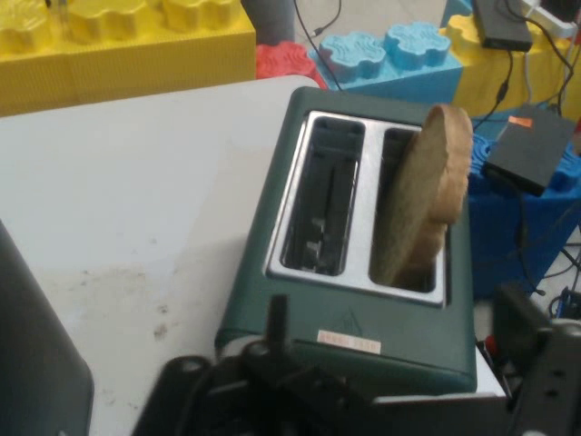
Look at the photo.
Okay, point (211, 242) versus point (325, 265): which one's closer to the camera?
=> Point (325, 265).
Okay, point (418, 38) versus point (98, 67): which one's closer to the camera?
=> Point (98, 67).
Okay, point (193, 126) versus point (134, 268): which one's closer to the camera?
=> Point (134, 268).
